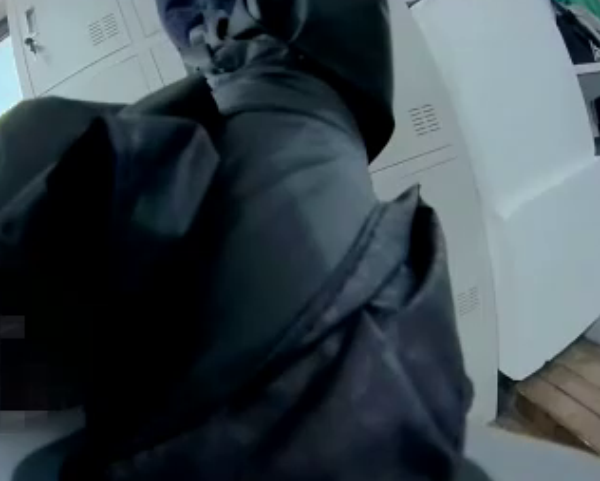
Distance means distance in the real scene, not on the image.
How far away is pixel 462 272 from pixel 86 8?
1071mm

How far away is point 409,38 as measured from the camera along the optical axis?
571 mm

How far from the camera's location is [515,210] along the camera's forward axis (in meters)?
0.607

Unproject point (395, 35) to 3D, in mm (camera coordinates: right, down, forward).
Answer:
(225, -455, 565)

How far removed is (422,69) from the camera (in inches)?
23.04

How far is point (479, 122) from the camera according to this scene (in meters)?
0.583

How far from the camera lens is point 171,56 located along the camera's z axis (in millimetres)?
492

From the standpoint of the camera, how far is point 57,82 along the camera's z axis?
44.8 centimetres

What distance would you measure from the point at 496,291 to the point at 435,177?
348 mm

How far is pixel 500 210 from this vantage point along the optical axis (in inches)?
23.77

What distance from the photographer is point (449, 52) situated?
552mm

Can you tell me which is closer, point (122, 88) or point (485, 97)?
point (122, 88)

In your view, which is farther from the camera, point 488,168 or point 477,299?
point 477,299

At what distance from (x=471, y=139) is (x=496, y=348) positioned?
565 millimetres

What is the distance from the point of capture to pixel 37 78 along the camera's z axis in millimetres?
435

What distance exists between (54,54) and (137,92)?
0.817 feet

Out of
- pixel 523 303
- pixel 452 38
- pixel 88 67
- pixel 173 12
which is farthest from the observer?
pixel 523 303

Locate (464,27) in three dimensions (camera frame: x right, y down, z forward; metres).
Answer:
(0.388, -0.483, 0.544)

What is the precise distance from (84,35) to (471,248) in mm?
1014

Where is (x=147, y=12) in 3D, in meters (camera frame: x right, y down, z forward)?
(-0.306, -0.495, 0.467)

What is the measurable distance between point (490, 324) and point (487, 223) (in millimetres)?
275

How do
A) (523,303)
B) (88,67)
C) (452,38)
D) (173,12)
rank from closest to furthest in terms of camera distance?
1. (173,12)
2. (88,67)
3. (452,38)
4. (523,303)
